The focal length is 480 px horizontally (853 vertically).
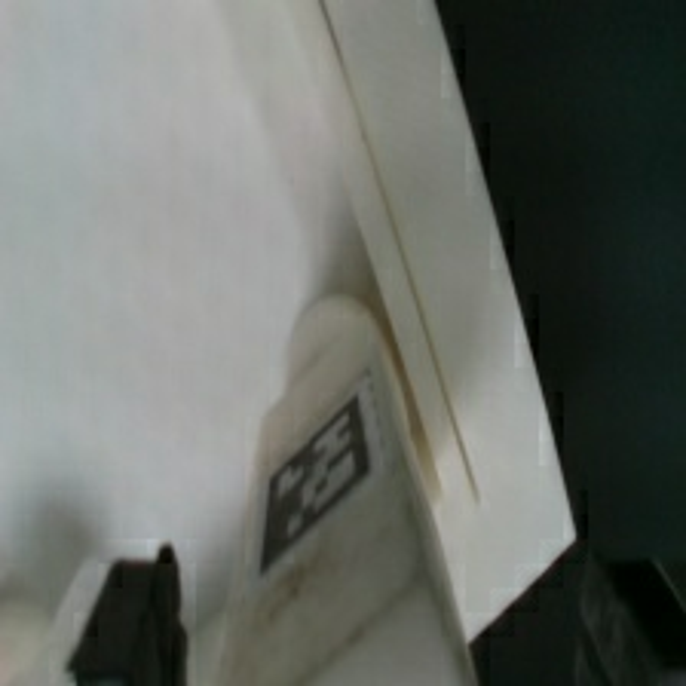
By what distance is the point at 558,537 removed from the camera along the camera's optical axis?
0.13 meters

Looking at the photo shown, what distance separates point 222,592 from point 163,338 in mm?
48

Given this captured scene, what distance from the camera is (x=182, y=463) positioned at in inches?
5.68

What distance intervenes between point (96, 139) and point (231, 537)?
0.242 feet

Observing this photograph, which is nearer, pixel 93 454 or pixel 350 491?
pixel 350 491

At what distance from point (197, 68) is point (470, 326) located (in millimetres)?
80

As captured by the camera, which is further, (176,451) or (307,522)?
(176,451)

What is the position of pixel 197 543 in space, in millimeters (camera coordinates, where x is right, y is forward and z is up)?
(-46, 148, -35)

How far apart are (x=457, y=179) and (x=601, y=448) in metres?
0.08

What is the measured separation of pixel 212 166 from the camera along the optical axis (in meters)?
0.13

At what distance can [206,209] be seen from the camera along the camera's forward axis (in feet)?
0.44

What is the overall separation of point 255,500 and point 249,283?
5.1cm

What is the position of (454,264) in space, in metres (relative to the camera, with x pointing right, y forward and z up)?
(0.025, 0.114, 0.010)

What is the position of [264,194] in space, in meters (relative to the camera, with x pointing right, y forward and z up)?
(-0.023, 0.134, 0.022)

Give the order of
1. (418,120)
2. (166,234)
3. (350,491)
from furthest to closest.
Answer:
(166,234)
(418,120)
(350,491)

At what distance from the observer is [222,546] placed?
0.488 ft

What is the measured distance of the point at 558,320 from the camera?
0.15m

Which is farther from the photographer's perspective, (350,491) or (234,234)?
(234,234)

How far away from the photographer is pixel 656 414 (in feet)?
0.51

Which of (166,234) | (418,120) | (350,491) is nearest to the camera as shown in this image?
(350,491)

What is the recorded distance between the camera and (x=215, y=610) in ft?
0.50

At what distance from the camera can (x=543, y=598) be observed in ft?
0.53

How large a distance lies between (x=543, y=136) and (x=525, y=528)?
0.06 m
